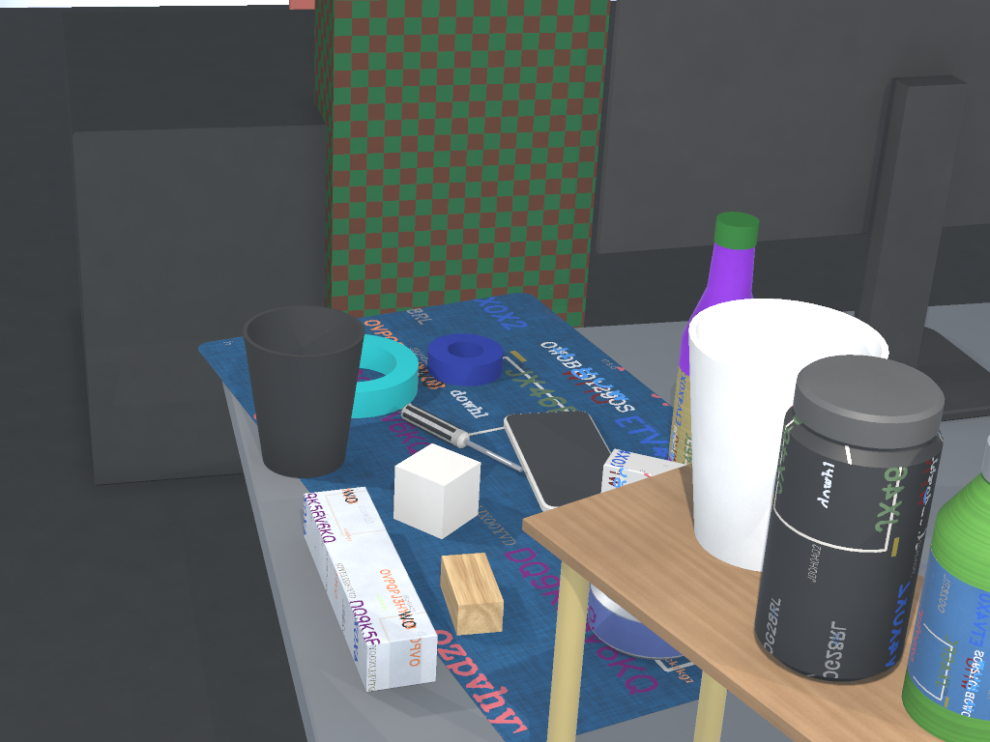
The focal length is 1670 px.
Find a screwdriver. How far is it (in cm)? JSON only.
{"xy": [447, 432], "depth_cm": 133.0}
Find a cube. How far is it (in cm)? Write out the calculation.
Location: (436, 491)
Edges: (434, 535), (438, 446)
Span in pixels = √((438 − 434)² + (535 − 446)²) = 89 px
Physical span ≈ 6.7 cm
Distance from the camera = focal length × physical span / span in pixels = 1670 × 6.7 / 89 = 125.7 cm
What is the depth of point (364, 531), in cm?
114.3
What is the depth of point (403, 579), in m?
1.093
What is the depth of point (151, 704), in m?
2.242
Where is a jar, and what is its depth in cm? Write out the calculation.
Location: (849, 516)
Edges: (822, 680), (876, 356)
Span in pixels = √((876 − 822)² + (680 − 356)²) = 328 px
Physical span ≈ 13.4 cm
Distance from the camera = focal length × physical span / span in pixels = 1670 × 13.4 / 328 = 68.2 cm
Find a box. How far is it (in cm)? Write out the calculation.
Location: (369, 590)
Edges: (330, 603), (406, 572)
Span in pixels = √((406 − 330)² + (603 − 572)²) = 82 px
Physical span ≈ 5.5 cm
Distance from the camera = focal length × physical span / span in pixels = 1670 × 5.5 / 82 = 112.0 cm
